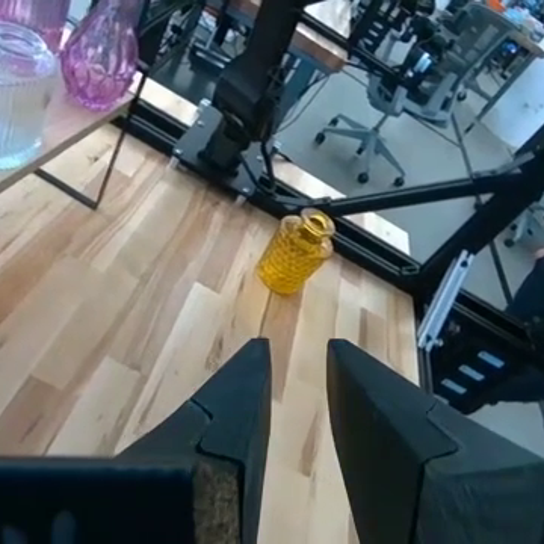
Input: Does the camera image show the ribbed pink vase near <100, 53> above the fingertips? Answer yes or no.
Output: Yes
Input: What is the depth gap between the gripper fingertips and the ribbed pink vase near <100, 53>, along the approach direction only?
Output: About 32.8cm
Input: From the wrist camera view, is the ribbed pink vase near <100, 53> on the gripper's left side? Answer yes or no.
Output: Yes
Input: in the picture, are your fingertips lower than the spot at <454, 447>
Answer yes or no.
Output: No
